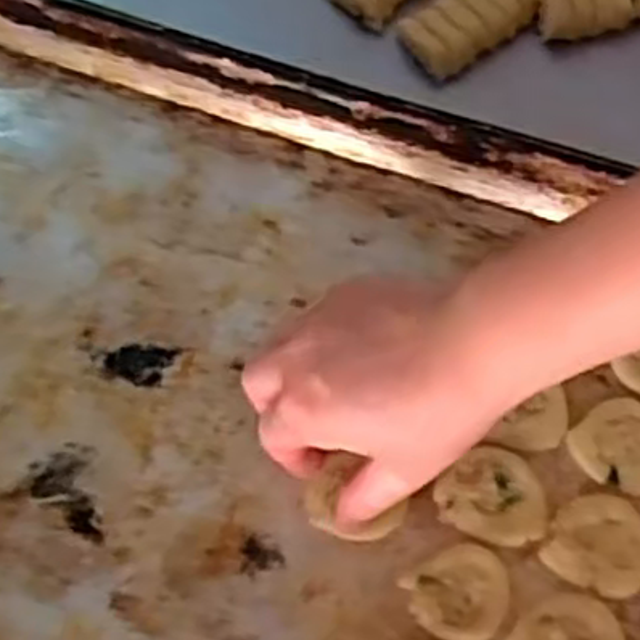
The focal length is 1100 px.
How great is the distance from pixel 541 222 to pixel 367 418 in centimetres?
18.8

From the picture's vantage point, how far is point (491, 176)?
1.904ft

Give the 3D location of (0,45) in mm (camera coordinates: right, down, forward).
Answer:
(-188, -162, 652)

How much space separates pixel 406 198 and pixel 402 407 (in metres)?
0.179

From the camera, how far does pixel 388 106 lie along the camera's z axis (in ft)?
1.874

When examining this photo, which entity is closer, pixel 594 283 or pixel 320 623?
pixel 594 283

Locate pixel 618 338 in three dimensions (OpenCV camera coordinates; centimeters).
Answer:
(11.5, 0.7, 42.0)

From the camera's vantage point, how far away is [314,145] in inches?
24.14

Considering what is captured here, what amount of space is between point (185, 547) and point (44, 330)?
136mm

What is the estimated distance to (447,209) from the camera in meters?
0.594

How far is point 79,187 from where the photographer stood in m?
0.613

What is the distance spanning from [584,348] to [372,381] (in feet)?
0.289

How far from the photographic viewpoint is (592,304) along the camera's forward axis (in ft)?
1.368

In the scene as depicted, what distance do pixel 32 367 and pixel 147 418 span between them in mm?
66

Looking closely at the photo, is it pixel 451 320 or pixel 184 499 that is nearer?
pixel 451 320

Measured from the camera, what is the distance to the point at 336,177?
1.995 feet

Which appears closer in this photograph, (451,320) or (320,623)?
(451,320)

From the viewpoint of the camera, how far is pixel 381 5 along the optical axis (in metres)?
0.670

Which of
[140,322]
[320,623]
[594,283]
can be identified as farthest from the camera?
[140,322]

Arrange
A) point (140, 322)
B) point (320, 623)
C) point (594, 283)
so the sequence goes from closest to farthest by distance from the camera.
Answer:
point (594, 283) → point (320, 623) → point (140, 322)

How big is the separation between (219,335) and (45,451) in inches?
3.97

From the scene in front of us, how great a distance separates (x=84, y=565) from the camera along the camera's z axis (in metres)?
0.537

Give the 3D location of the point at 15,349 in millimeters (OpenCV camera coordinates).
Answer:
(-155, 14, 579)
